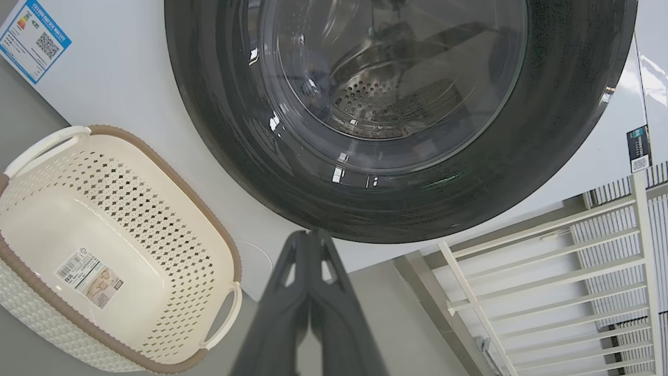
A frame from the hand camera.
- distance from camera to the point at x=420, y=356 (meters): 1.362
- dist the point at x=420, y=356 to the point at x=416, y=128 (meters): 1.223
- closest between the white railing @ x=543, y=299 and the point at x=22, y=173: point at x=22, y=173
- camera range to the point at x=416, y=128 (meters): 0.417
